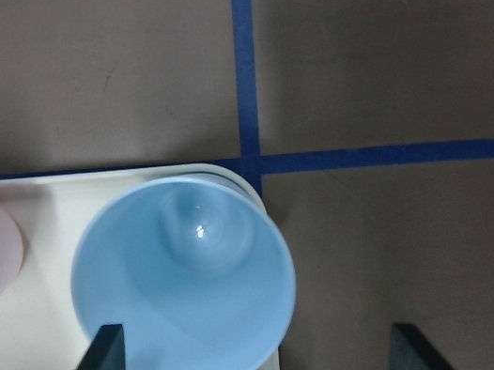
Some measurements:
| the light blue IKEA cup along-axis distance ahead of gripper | 2.9 inches |
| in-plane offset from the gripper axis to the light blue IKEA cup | 1.5 inches left, then 0.2 inches up |
